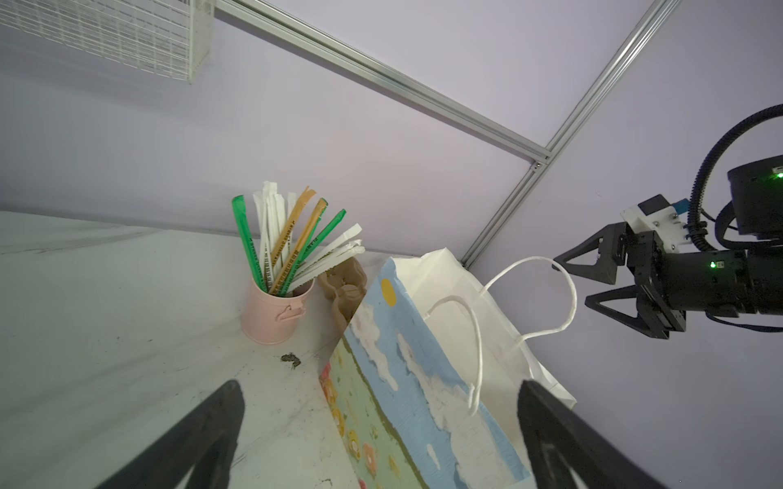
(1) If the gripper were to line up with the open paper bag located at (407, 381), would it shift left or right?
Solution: right
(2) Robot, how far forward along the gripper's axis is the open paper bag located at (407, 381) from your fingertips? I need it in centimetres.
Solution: 13.6
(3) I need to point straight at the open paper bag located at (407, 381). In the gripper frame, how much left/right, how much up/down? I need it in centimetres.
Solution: 2.6 to the right, 16.7 down
